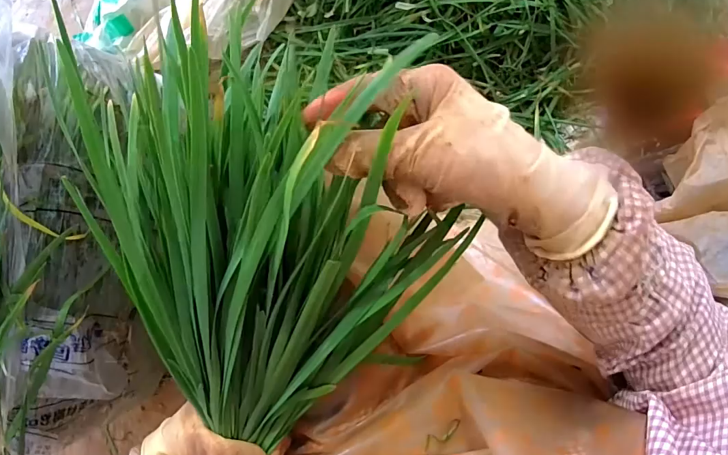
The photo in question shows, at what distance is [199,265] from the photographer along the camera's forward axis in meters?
0.225

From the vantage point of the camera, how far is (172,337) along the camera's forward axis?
229 millimetres

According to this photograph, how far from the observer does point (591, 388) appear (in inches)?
11.27

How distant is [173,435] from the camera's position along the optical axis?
0.280m

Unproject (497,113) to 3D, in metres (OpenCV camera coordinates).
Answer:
(0.067, -0.057, 0.196)

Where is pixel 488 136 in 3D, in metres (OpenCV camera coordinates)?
(0.059, -0.044, 0.189)

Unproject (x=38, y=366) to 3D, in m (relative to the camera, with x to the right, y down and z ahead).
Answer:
(-0.295, 0.121, 0.280)

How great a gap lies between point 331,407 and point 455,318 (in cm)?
14.1

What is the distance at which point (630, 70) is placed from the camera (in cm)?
62.1

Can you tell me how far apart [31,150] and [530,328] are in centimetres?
47.3

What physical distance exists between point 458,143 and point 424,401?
17.8 centimetres

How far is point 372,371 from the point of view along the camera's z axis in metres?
0.302

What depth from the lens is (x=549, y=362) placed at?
305 millimetres

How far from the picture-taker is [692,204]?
0.331m

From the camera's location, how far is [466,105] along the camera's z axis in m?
0.193
